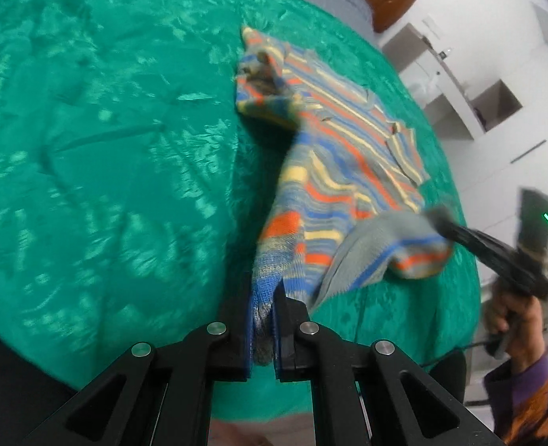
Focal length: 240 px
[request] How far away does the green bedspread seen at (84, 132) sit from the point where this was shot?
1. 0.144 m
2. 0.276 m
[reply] 1
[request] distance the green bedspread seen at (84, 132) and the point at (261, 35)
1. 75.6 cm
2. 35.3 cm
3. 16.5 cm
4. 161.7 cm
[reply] 2
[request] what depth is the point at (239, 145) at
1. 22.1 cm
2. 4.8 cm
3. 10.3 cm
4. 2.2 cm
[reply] 1
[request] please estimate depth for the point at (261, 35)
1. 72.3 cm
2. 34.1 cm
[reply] 2
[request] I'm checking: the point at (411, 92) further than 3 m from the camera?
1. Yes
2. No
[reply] 2
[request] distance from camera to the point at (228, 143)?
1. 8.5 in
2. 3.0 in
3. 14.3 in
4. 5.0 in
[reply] 1
